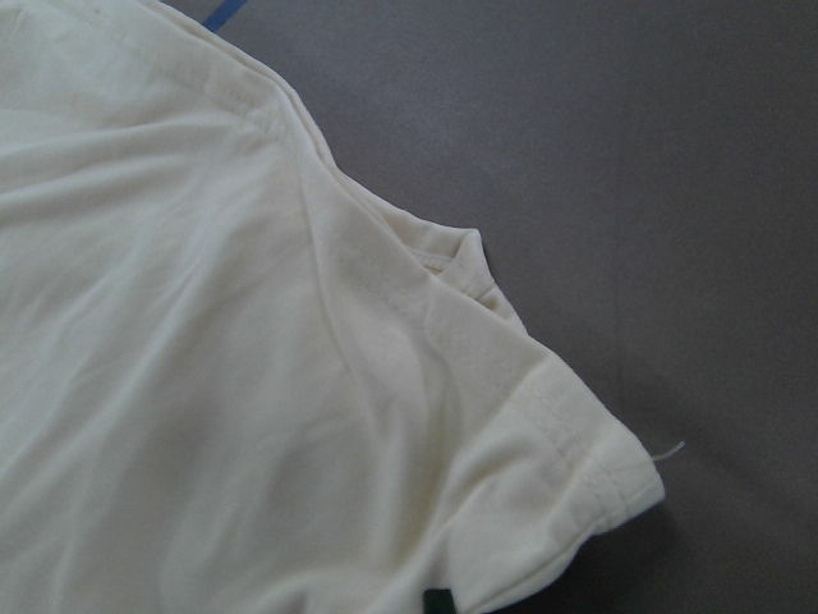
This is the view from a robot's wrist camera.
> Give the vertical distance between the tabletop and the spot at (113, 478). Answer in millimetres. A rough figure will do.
16 mm
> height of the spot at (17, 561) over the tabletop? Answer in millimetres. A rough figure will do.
19 mm
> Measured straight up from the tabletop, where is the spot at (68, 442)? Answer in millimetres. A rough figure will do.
17 mm
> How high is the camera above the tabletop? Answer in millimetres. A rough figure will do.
189 mm
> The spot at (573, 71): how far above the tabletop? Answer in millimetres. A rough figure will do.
0 mm
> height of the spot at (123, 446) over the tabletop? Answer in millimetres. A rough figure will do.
16 mm
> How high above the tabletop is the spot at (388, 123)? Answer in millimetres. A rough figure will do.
0 mm
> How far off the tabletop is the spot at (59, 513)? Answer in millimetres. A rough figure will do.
18 mm
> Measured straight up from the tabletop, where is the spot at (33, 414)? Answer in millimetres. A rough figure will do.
16 mm
